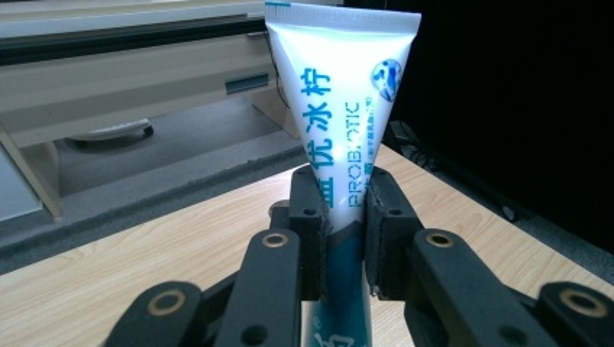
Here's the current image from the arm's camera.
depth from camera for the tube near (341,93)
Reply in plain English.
Roughly 0.081 m.

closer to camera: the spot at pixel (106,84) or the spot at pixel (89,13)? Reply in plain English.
the spot at pixel (89,13)

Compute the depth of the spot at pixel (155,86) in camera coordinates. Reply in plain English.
Depth: 1.258 m.

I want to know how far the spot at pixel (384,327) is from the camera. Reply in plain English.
It's 0.315 m away.

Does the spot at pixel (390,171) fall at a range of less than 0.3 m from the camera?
no

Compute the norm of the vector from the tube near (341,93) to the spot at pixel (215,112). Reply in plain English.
Straight line: 2.121 m.

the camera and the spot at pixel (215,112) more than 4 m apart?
no

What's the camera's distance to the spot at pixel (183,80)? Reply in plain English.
Approximately 1.304 m.

